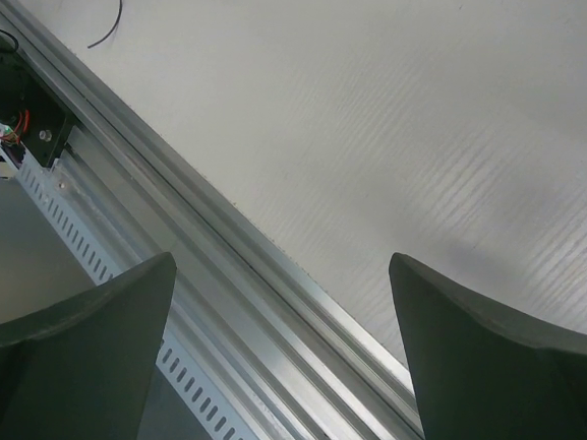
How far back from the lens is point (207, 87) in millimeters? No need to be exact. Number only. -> 328
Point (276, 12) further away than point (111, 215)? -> nope
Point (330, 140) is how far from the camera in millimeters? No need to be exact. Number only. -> 281
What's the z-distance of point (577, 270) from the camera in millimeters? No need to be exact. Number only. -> 221
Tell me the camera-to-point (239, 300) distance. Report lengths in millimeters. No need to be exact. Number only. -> 317
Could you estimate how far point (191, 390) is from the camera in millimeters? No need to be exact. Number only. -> 338
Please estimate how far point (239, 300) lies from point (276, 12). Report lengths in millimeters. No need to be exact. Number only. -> 226
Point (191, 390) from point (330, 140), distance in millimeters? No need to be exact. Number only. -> 241
